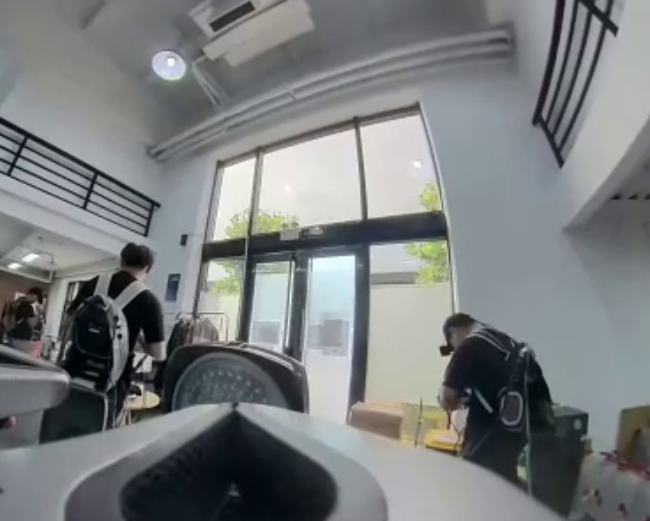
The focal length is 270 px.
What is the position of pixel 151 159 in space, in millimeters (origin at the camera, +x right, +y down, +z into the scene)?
(-3337, -2116, 4383)

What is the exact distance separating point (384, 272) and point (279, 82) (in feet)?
11.25

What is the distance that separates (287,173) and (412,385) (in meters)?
3.31

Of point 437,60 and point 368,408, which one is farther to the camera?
point 437,60

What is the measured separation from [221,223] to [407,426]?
3842 mm

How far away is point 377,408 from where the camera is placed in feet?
7.76

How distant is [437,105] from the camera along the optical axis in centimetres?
324.9

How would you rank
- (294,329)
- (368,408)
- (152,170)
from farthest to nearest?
(152,170)
(294,329)
(368,408)

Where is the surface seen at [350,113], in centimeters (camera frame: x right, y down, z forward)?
(46.0, -213.4, 379.2)

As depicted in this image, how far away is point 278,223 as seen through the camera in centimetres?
379.8

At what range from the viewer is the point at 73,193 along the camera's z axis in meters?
2.83

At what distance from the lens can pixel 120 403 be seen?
976 millimetres

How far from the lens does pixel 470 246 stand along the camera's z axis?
8.743ft

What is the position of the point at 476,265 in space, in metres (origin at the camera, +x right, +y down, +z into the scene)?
(1.474, 0.039, 2.598)

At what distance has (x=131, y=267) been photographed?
124.2 centimetres

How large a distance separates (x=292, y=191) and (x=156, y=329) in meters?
3.11

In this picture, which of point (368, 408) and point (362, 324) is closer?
point (368, 408)

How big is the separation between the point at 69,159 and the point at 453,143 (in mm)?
5310

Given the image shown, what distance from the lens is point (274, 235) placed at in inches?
145.30

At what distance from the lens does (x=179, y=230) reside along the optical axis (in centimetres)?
403.4

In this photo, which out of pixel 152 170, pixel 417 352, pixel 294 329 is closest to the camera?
pixel 417 352

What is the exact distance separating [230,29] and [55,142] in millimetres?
3145
